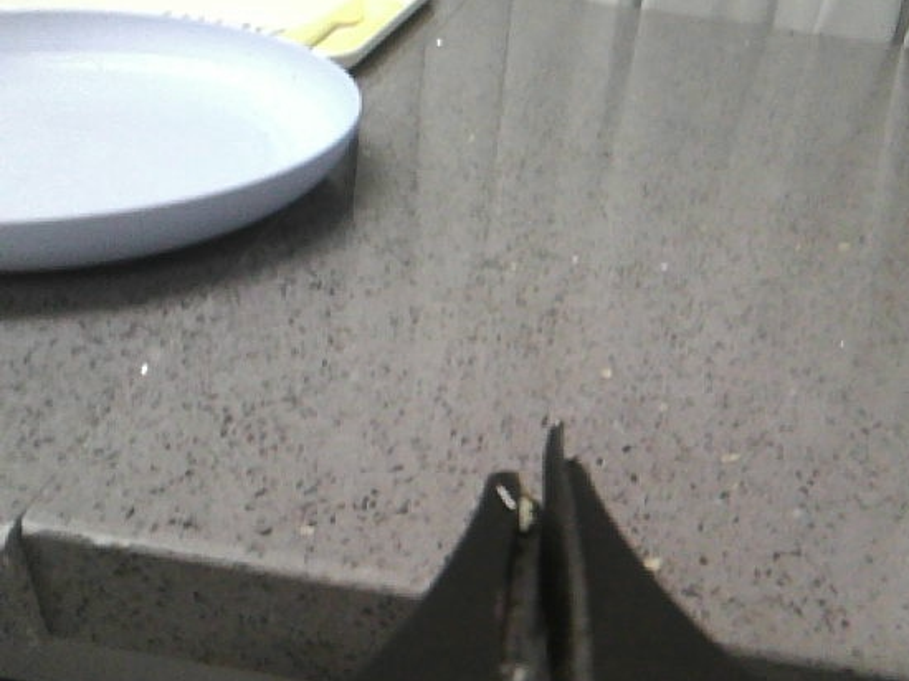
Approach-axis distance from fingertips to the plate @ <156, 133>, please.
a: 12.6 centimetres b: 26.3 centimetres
b: 26.3 centimetres
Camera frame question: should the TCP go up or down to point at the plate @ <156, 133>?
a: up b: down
a: up
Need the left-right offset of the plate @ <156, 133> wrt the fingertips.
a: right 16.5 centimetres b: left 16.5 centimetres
b: left 16.5 centimetres
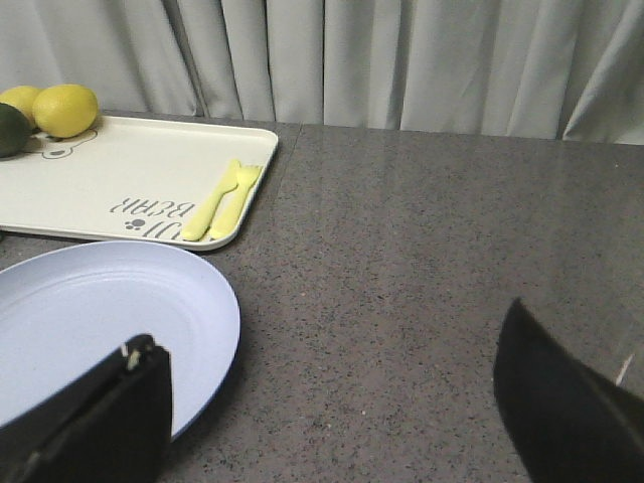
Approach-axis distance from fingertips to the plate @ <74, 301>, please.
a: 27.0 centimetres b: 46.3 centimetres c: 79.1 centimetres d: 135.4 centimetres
a: 27.0 centimetres
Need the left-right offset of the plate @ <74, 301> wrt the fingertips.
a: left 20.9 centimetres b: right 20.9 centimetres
a: left 20.9 centimetres
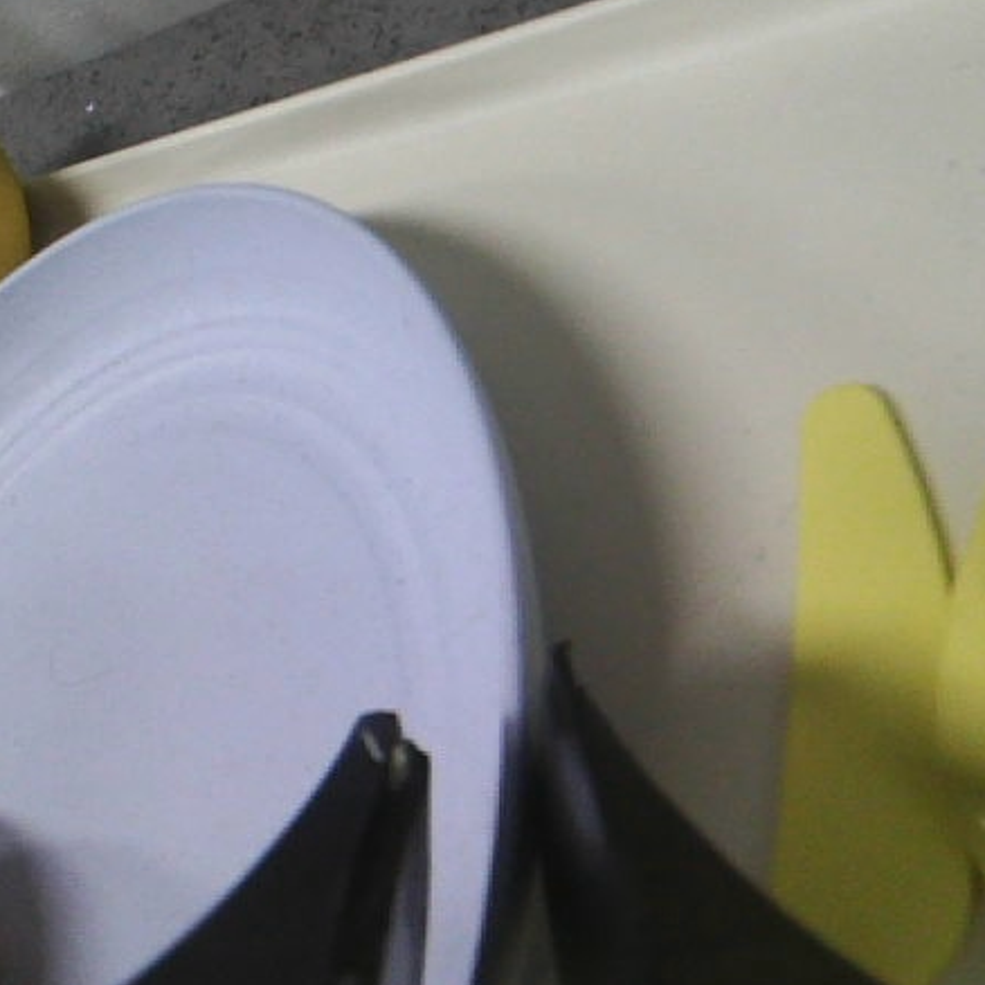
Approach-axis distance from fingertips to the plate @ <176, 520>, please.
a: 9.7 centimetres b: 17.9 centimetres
a: 9.7 centimetres
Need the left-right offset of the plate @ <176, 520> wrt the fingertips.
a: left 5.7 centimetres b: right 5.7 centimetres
a: left 5.7 centimetres
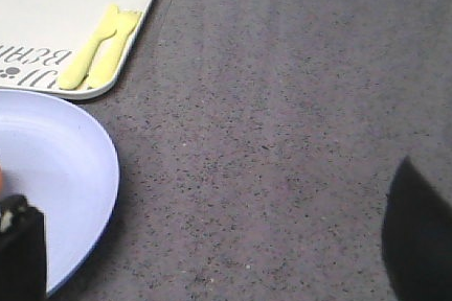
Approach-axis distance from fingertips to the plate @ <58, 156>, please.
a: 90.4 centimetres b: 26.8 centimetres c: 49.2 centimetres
b: 26.8 centimetres
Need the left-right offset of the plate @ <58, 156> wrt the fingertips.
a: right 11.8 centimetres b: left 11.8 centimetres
b: left 11.8 centimetres
